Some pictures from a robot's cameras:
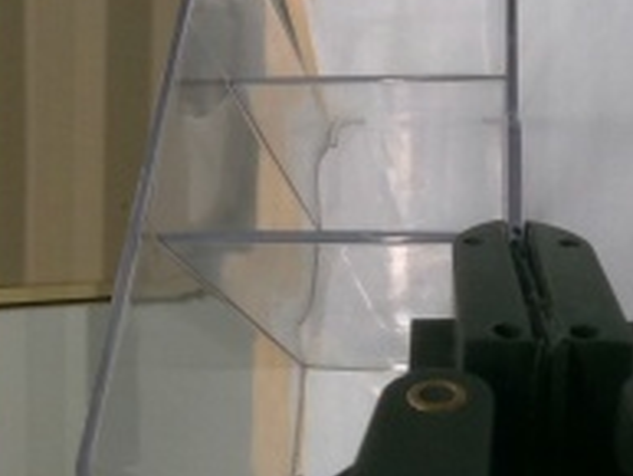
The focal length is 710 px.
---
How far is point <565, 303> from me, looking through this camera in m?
0.09
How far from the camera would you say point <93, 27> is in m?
1.33
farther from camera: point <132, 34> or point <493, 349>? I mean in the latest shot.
point <132, 34>
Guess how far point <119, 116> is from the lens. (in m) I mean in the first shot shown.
1.36
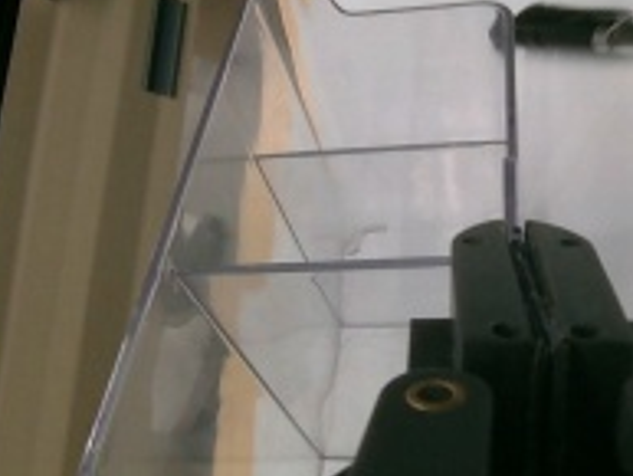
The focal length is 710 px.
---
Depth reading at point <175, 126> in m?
1.56
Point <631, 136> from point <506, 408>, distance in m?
0.16
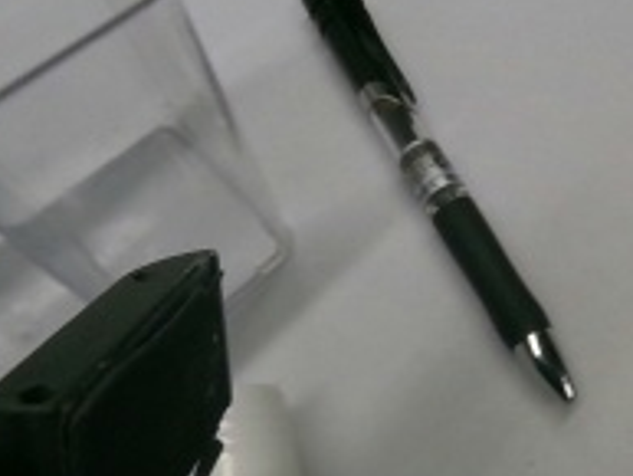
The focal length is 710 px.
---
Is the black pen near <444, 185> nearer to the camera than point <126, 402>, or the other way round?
point <126, 402>
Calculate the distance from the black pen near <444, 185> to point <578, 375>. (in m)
0.06
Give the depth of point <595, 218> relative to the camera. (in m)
0.17
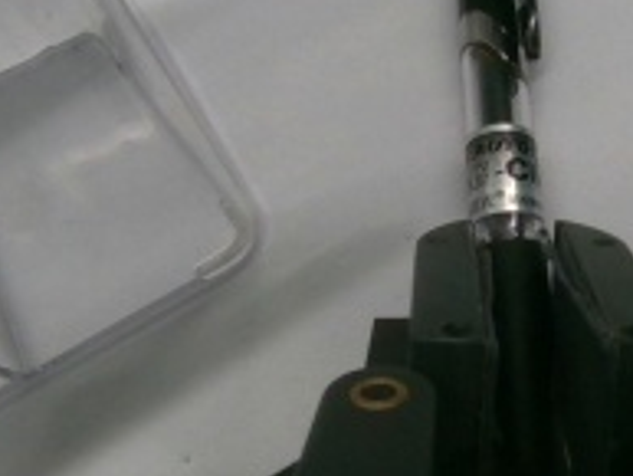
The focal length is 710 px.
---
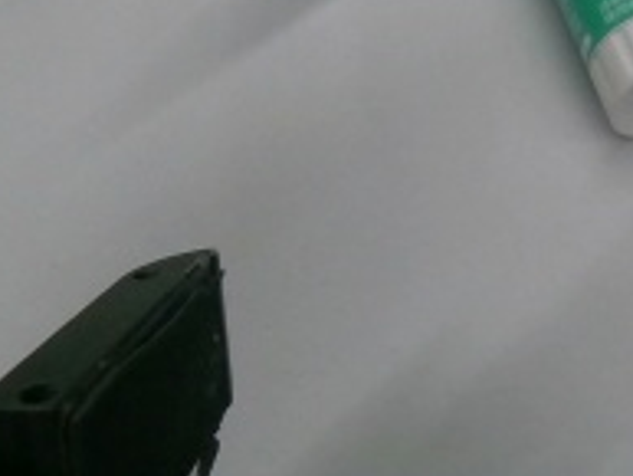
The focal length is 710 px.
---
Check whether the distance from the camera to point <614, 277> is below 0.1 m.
No
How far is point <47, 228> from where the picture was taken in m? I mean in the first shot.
1.30
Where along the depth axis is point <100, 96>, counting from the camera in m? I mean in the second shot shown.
1.48
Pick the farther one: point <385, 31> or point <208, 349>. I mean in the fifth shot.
point <385, 31>
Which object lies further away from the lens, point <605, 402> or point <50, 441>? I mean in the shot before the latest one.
point <50, 441>
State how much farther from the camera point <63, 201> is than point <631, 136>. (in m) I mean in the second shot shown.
1.20
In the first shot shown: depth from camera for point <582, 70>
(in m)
0.20
